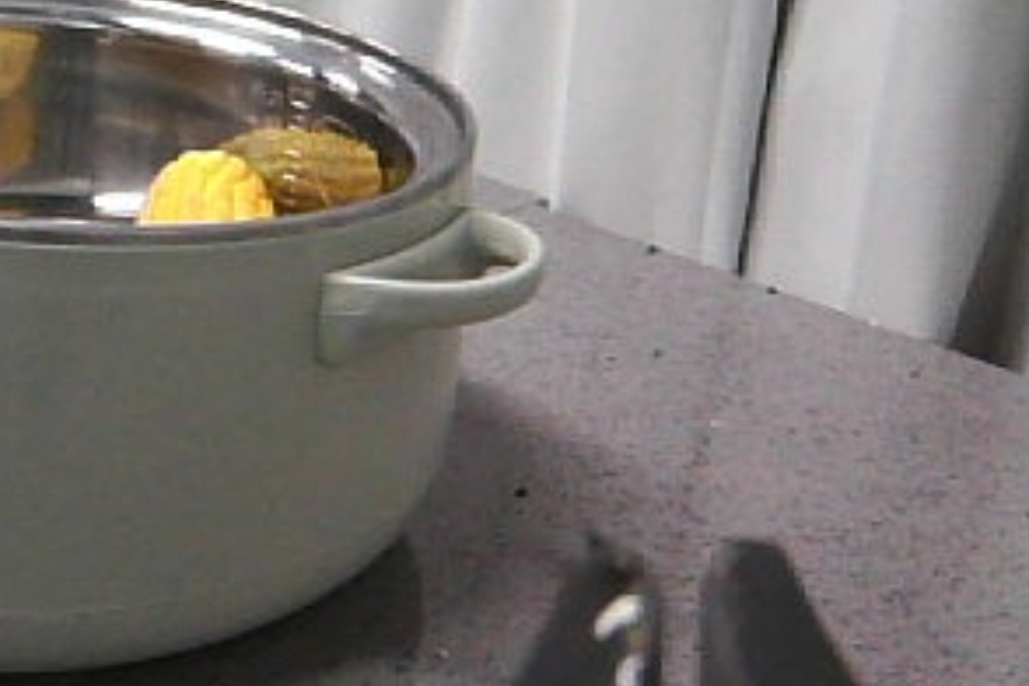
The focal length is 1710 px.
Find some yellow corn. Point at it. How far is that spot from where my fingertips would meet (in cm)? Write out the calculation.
Where the fingertips would meet: at (678, 670), depth ≈ 11.7 cm
Yellow corn: at (208, 194), depth ≈ 53.6 cm
Ahead = object depth − fingertip depth = 53.6 − 11.7 = 41.9 cm
Right of the fingertips ≈ -14.5 cm
Down from the fingertips ≈ -3.5 cm
Total distance = √(ahead² + right² + down²) = √(41.9² + (-14.5)² + (-3.5)²) = 44.5 cm
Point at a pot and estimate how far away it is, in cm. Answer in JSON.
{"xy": [99, 456], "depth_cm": 41.6}
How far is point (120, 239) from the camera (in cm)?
40.3
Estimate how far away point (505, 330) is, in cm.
71.6
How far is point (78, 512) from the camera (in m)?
0.419
